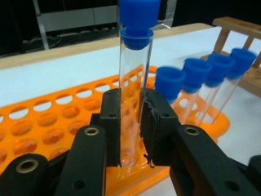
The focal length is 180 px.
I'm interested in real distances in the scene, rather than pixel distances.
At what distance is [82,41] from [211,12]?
128.8cm

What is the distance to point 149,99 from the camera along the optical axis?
89mm

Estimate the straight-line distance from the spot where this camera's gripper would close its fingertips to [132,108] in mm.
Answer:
33

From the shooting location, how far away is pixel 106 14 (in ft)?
5.55

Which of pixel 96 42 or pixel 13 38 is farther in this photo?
pixel 13 38

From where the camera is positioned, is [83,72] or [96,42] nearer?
[83,72]

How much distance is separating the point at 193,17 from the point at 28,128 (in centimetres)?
147.7

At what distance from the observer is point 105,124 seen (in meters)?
0.08

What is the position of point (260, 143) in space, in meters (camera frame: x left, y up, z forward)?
(-0.151, -0.053, 0.220)

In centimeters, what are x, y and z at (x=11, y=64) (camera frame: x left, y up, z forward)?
(25.1, 7.0, 35.1)

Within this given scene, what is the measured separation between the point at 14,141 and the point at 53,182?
3.97 inches

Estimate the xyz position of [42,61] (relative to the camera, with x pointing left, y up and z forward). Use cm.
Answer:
(17.4, 7.2, 33.6)

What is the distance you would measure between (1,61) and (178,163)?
430 mm

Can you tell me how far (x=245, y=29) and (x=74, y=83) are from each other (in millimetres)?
276

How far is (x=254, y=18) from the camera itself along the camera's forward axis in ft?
3.35

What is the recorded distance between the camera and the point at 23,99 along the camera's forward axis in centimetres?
24.6

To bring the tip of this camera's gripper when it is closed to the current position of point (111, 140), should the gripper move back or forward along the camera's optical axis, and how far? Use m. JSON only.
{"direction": "back", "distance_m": 0.032}

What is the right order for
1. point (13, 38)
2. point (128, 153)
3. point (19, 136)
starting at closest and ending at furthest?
point (128, 153) → point (19, 136) → point (13, 38)

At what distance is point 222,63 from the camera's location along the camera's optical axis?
12.2 centimetres

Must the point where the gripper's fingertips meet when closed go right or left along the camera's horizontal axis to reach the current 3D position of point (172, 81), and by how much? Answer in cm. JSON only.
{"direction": "right", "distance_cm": 2.3}

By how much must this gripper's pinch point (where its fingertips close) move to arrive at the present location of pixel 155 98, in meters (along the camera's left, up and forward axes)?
(-0.013, 0.007, -0.026)

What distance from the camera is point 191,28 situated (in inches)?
22.77

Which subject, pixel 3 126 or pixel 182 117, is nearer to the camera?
pixel 182 117

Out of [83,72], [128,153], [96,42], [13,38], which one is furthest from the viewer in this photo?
[13,38]

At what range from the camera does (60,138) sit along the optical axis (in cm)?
14.5

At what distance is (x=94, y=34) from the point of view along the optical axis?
2088 millimetres

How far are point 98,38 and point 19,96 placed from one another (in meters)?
1.92
